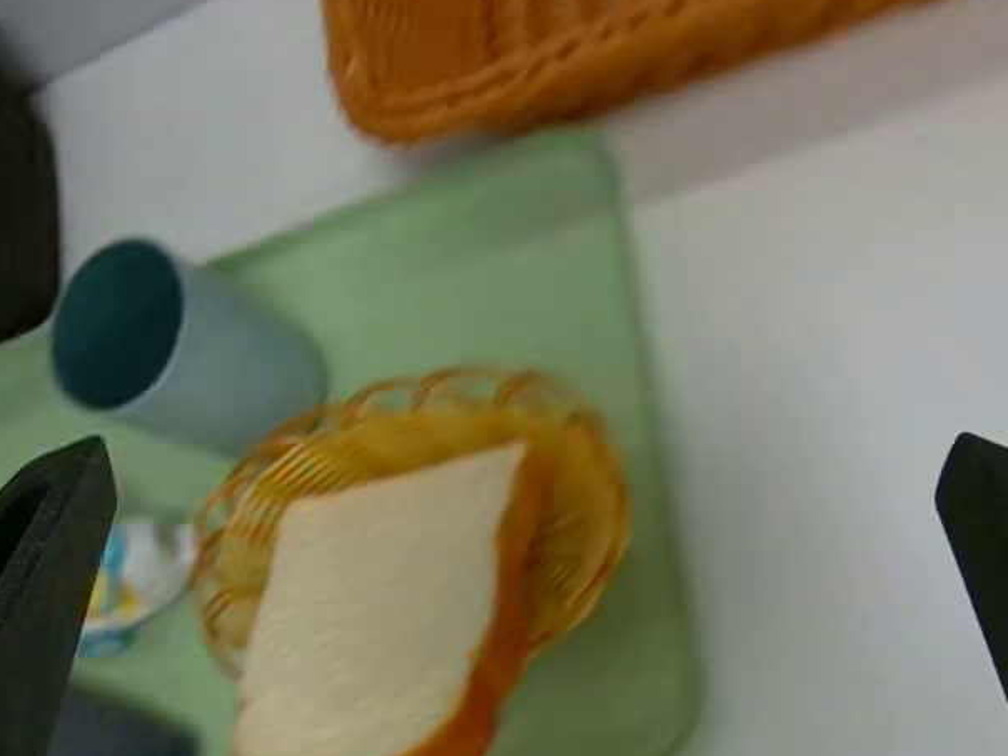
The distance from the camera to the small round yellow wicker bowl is 42 cm.
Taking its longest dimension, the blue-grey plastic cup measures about 10 cm.
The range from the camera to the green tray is 46 cm.
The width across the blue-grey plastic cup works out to 6 cm.
